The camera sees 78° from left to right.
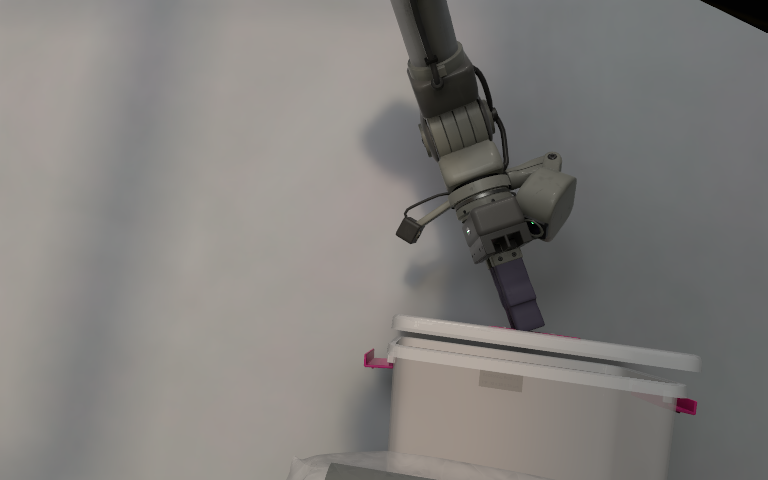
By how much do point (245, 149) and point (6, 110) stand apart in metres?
0.408

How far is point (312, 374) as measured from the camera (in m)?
0.663

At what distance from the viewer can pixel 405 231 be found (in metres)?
0.532

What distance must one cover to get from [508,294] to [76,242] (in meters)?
0.641

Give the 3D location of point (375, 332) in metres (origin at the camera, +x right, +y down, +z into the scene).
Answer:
(-0.012, 0.129, 0.664)

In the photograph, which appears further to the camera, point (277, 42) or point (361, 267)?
point (277, 42)

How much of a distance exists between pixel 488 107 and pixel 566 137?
222 millimetres

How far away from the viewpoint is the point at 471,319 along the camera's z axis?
0.656 m

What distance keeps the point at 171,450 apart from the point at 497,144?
2.072 ft

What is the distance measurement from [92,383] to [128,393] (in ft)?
0.188

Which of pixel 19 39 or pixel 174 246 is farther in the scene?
pixel 19 39

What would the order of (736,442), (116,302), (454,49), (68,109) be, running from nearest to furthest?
(454,49)
(736,442)
(116,302)
(68,109)

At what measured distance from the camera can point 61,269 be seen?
0.719 meters

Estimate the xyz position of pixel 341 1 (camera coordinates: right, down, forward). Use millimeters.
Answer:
(-66, -373, 745)

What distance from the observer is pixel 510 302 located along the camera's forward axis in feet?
1.601

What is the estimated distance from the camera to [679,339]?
628 mm

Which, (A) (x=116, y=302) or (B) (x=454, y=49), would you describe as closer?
(B) (x=454, y=49)

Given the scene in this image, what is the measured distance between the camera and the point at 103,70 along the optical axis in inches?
30.08

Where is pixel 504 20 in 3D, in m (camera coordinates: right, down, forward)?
(0.181, -0.330, 0.717)

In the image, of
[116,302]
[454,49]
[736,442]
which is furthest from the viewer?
[116,302]

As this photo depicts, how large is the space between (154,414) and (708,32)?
0.962m

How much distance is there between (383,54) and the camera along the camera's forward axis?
72.6cm

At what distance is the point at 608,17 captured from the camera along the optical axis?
703 mm
